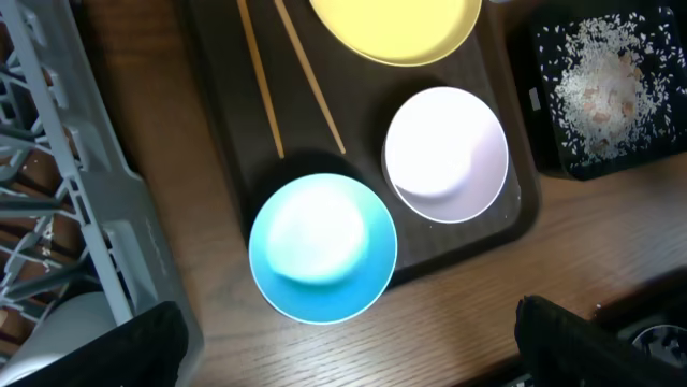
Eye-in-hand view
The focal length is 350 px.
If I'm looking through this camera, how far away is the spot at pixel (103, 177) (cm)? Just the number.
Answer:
22.2
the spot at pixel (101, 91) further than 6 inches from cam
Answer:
Yes
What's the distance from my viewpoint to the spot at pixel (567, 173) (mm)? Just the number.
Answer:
356
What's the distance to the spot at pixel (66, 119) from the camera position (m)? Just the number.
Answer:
0.201
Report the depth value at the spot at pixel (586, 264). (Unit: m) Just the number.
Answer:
0.395
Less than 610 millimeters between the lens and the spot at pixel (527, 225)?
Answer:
Yes
